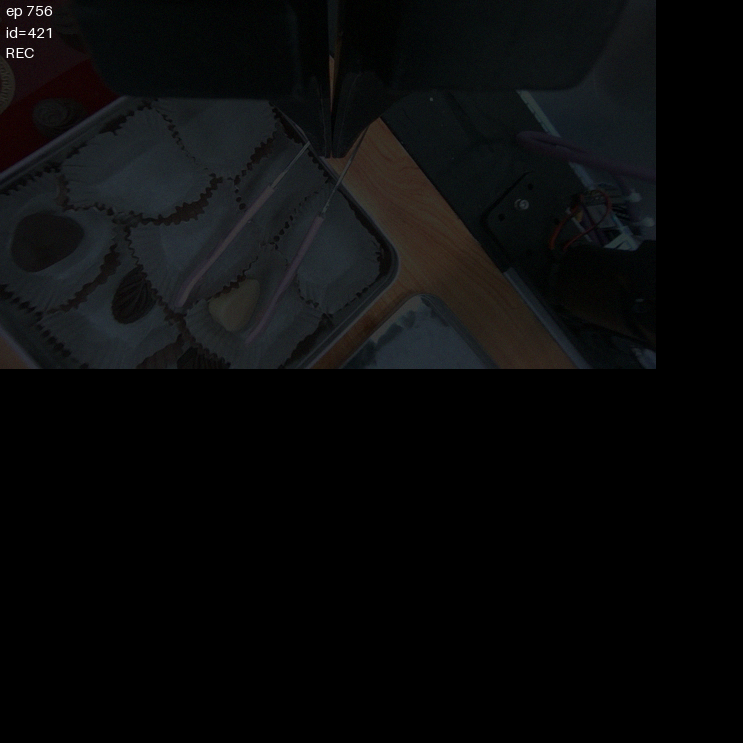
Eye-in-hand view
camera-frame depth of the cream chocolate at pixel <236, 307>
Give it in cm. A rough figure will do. approximately 21 centimetres
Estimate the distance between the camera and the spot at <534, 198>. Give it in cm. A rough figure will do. approximately 29 centimetres
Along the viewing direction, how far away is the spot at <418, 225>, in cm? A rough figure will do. approximately 27 centimetres
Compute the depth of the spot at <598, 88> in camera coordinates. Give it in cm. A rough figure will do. approximately 32 centimetres
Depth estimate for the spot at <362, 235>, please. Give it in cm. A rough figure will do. approximately 23 centimetres
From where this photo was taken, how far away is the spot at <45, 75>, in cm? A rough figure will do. approximately 21 centimetres
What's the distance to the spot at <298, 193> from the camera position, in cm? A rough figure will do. approximately 22 centimetres
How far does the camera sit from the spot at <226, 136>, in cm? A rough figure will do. approximately 22 centimetres
